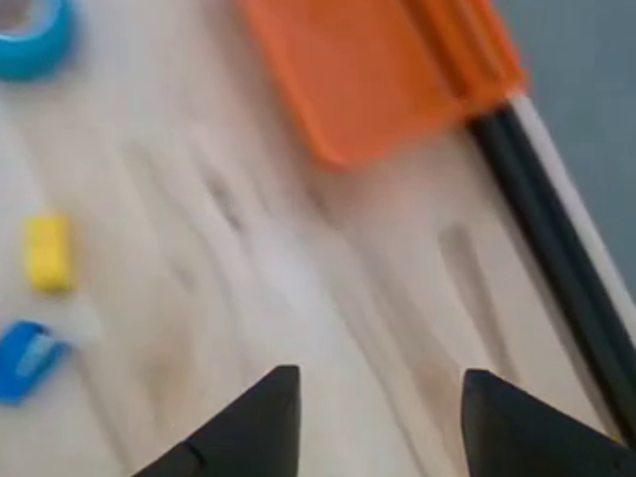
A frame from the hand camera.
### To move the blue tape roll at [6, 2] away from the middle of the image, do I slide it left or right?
left

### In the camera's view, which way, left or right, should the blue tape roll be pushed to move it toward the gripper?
right

